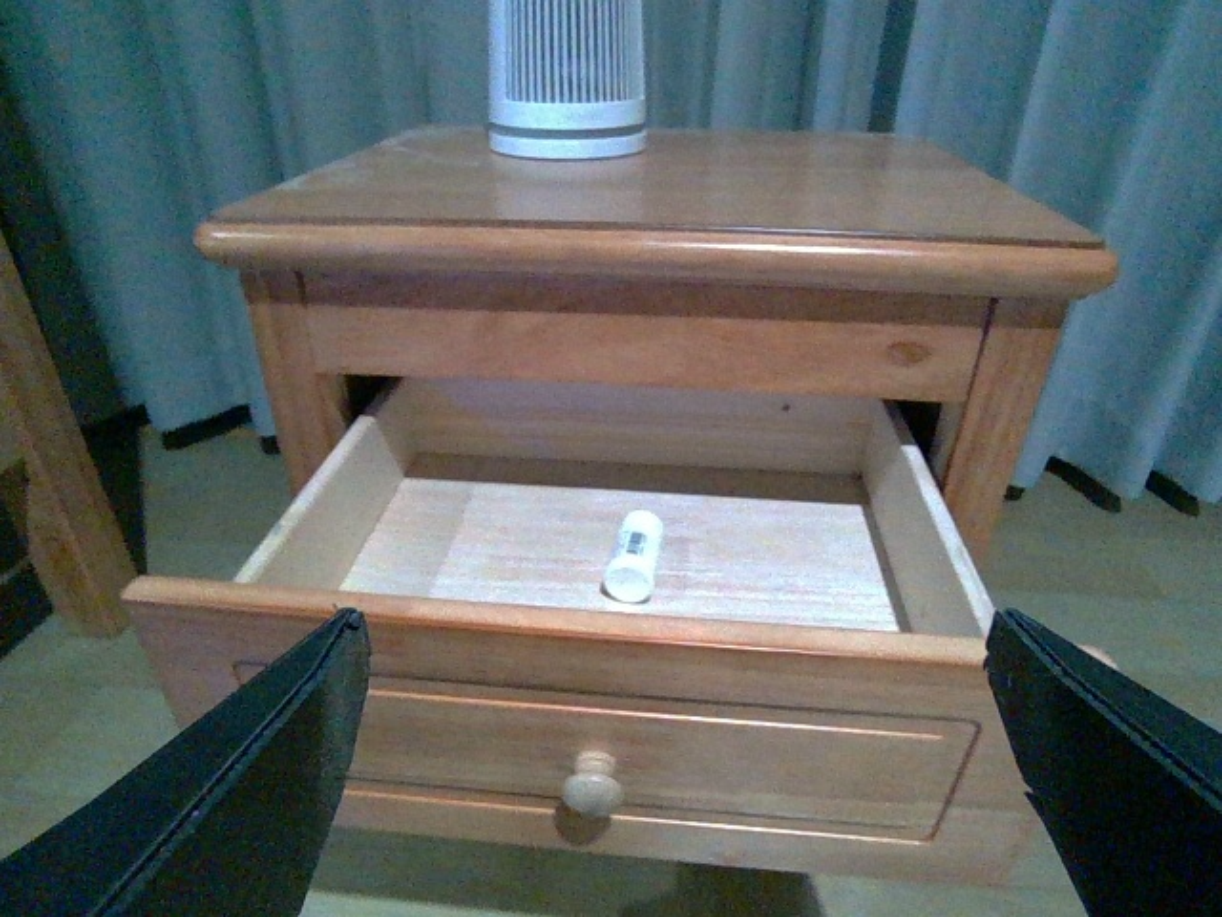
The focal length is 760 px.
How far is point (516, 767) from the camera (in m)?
0.327
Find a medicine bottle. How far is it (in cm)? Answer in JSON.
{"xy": [632, 554], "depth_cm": 47.8}
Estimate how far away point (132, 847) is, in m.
0.061
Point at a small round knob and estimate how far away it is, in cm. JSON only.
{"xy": [592, 782], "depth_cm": 31.6}
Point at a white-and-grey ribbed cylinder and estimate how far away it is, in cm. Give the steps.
Position in the image: (568, 79)
Endpoints: (489, 80), (644, 80)
Size in the image = 644 - 489 = 155 px
Real size ~ 12.3 cm
Depth = focal length * real size / size in the image = 760 * 12.3 / 155 = 60.3 cm
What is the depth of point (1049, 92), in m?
0.833
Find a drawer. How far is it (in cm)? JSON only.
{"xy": [480, 631], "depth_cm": 28.5}
